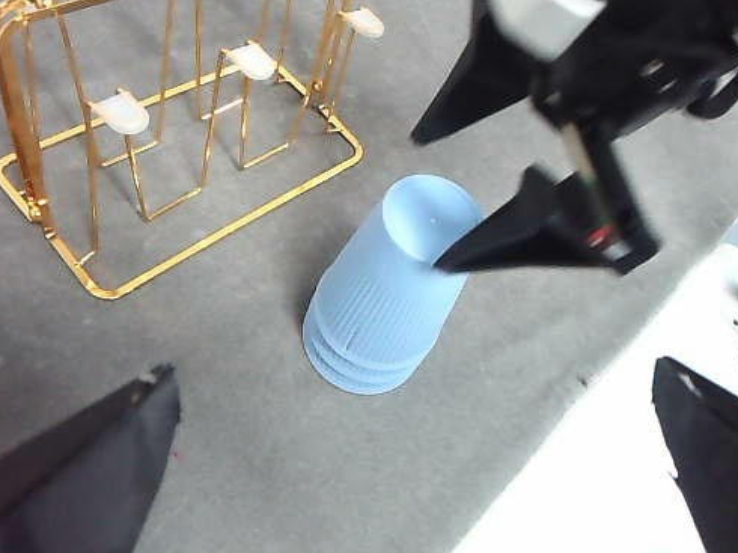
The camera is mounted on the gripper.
lateral move to align with the blue cup:
left 21 mm
end effector to the blue cup axial:
229 mm
